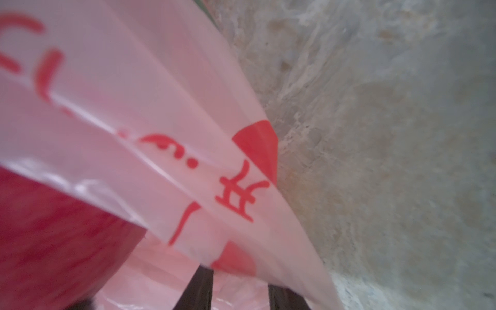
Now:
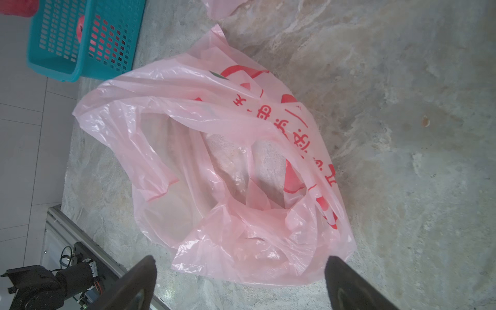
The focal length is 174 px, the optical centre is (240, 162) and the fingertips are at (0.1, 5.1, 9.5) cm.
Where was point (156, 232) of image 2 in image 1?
out of view
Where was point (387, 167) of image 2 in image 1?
[429, 91]
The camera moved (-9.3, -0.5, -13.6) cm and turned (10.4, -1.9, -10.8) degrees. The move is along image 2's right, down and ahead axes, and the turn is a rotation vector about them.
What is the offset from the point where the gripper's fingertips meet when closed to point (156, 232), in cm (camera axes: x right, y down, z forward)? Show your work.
Same point in image 1: out of view, so can't triangulate
Estimated depth ≈ 24.6 cm
Right of the camera ≈ -11.9 cm
Down from the camera ≈ 9.2 cm
From the fingertips = (right, down, depth) − fingertips = (-11.9, 9.2, 24.6) − (0.1, 5.1, 9.5) = (-12.0, 4.1, 15.1) cm
Between the fingers? no
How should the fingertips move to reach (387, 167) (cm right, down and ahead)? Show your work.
Same point in image 1: (429, 91)
Lens distortion: small
Corrected for the turn = (429, 91) rotated by (-10.4, 1.9, 10.8) degrees = (442, 160)
Parallax in x = 442 − 387 = 55 px
Pixels from centre = 442 − 240 = 202 px
Depth = (focal length × move right − pixels from centre × move ahead) ÷ parallax = (174 × (-9.3) − 202 × (-13.6)) ÷ 55 = (-1618.2 − (-2747.2)) ÷ 55 = 1129 ÷ 55 = 20.5 cm
Right of the camera = (x − centre x) × depth ÷ focal length = (387 − 240) × 20.5 ÷ 174 = 17.3 cm
Down from the camera = (y − centre y) × depth ÷ focal length = (167 − 162) × 20.5 ÷ 174 = 0.6 cm
From the fingertips = (right, down, depth) − fingertips = (17.3, 0.6, 20.5) − (0.1, 5.1, 9.5) = (17.2, -4.5, 11.0) cm
Between the fingers? no
